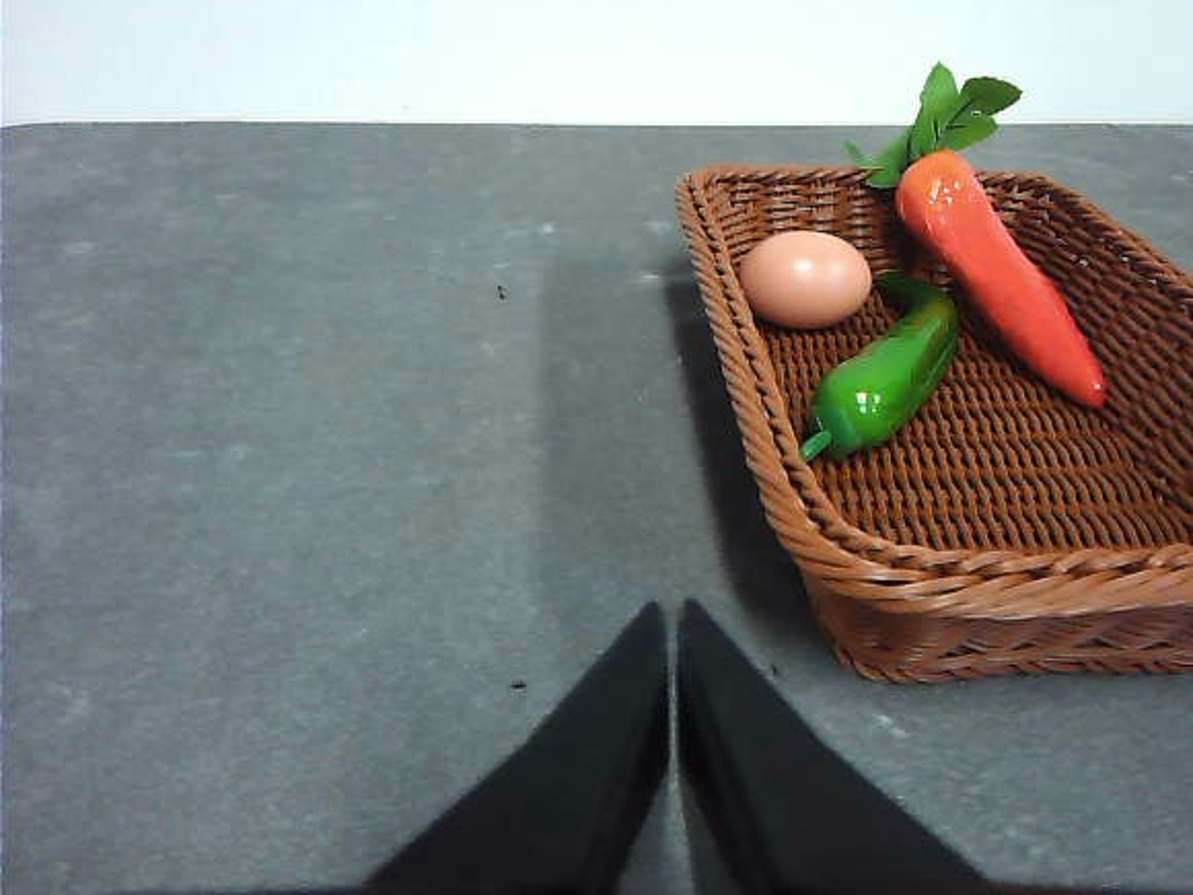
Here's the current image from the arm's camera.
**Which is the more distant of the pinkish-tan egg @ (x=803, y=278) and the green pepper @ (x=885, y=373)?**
The pinkish-tan egg is further.

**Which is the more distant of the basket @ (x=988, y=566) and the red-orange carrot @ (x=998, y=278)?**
The red-orange carrot is further.

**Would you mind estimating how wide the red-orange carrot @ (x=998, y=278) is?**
I'd estimate 30 mm.

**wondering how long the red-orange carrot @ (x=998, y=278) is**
Best guess, 132 mm.

